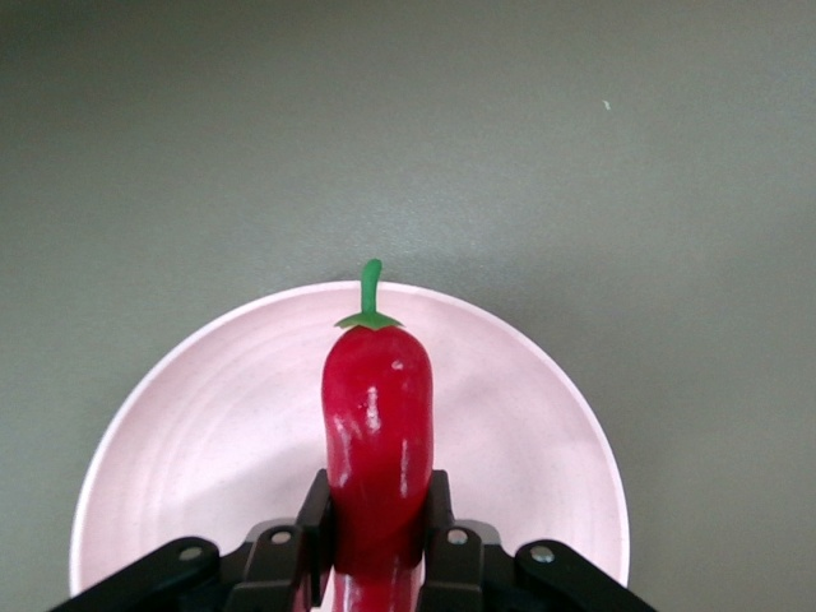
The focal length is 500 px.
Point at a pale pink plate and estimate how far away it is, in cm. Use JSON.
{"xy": [191, 446], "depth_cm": 18.6}
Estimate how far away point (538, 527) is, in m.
0.195
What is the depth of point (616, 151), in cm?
20.6
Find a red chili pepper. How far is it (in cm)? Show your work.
Position in the image: (378, 421)
Endpoints: (325, 436), (432, 436)
Apparent size = 432 - 325 = 107 px
Real size ≈ 2.9 cm
Depth = focal length * real size / apparent size = 500 * 2.9 / 107 = 13.6 cm
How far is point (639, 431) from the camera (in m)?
0.206
